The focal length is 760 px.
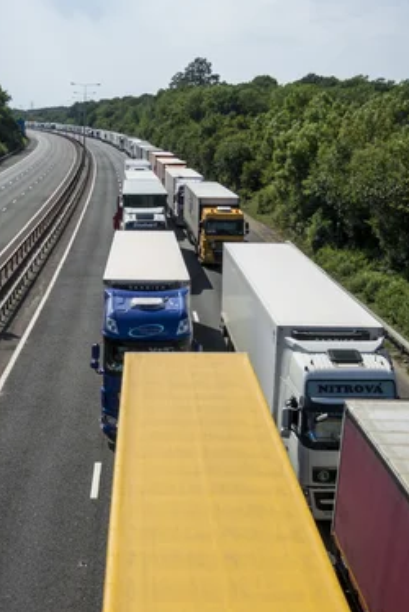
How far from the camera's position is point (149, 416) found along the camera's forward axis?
13316 millimetres

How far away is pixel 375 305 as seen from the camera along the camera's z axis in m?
32.3

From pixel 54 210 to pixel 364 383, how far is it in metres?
44.0

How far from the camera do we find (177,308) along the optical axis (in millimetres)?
18740

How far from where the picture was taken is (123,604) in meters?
8.22

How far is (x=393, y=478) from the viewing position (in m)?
9.68

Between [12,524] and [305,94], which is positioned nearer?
[12,524]

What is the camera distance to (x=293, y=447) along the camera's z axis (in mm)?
14947

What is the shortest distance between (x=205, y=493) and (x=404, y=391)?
14.1 m

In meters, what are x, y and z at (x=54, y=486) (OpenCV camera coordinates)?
(-3.32, 4.00, 16.52)

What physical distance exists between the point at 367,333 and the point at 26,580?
8320 mm

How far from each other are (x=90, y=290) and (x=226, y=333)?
12.0m

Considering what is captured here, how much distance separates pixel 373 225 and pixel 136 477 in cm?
2857

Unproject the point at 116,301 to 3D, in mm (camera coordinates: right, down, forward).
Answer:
(-2172, -97, 18807)

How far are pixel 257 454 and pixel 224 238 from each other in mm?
28392

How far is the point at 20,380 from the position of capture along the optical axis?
23.1 meters

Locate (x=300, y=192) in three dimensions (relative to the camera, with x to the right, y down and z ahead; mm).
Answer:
(6082, -7212, 49194)

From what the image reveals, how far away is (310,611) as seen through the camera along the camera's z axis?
8.19 m

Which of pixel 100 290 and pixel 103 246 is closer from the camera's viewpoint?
pixel 100 290

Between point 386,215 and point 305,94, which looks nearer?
point 386,215

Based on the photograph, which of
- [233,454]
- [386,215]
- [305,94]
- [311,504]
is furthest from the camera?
[305,94]

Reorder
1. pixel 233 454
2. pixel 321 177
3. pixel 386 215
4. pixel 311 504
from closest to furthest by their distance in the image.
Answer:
pixel 233 454
pixel 311 504
pixel 386 215
pixel 321 177

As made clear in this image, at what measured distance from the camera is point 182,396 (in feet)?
46.8
